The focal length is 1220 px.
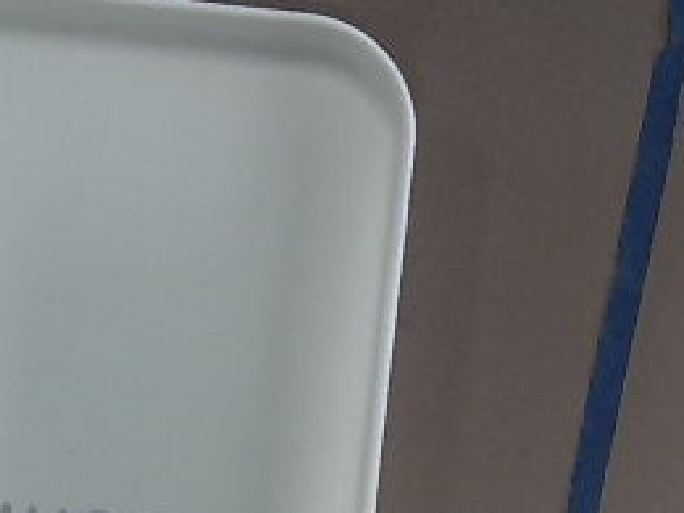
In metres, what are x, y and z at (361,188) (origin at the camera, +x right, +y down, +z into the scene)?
(0.006, -0.020, 0.361)

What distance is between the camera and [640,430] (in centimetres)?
35.6

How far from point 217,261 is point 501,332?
87 mm

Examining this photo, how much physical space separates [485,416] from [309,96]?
10.8 cm

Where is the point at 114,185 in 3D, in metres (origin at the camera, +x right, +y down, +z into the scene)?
(-0.067, -0.021, 0.367)

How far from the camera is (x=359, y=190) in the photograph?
36.1cm

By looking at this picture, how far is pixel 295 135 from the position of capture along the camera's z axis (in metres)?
0.363

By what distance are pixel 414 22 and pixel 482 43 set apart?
0.021 m

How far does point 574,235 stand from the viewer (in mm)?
358

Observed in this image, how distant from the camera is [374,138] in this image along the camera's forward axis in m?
0.361

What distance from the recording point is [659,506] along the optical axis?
0.355 metres

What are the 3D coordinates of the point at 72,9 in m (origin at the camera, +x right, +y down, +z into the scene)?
(-0.078, -0.072, 0.367)

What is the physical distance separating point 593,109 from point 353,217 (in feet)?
0.256

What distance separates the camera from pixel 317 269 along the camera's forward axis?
362 mm

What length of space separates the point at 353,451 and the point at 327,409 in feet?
0.048

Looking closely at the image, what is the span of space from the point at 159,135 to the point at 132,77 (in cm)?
1.9

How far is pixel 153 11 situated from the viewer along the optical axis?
365 millimetres

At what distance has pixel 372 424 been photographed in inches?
14.11
